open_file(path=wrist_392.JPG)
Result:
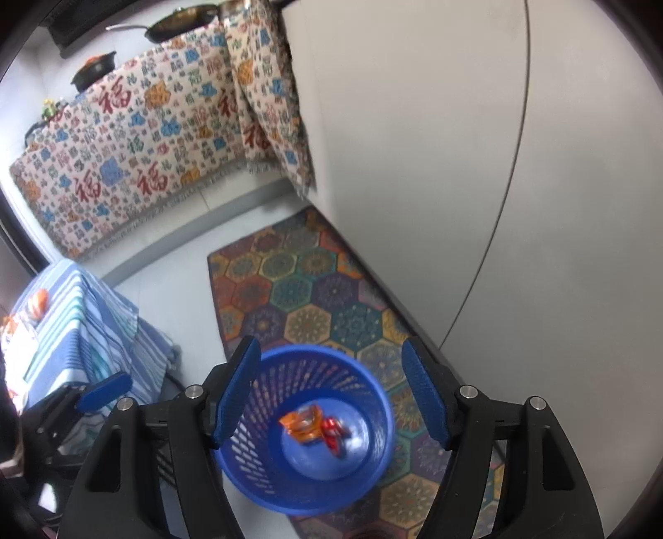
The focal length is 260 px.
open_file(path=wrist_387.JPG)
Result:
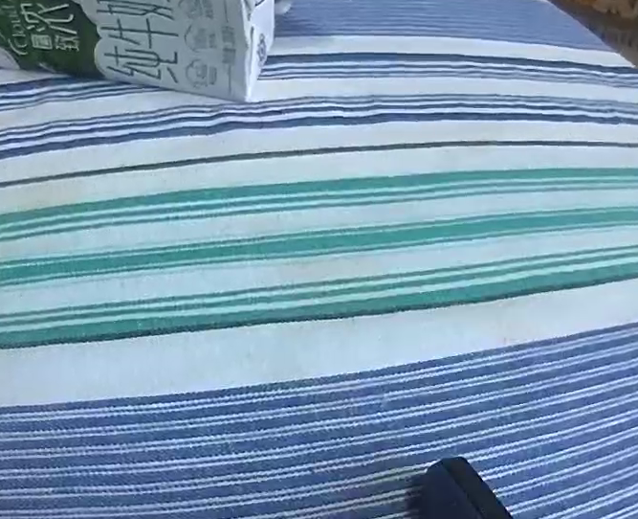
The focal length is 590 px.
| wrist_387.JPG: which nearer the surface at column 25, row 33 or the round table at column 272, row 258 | The round table at column 272, row 258. |
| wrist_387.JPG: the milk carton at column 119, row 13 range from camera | 0.175 m. |
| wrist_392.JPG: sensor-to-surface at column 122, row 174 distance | 0.623 m. |
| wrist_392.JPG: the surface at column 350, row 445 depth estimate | 0.436 m. |
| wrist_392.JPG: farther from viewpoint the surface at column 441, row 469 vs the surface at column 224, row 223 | The surface at column 224, row 223. |
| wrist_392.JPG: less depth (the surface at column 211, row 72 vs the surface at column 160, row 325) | The surface at column 211, row 72. |
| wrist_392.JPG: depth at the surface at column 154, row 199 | 0.757 m. |
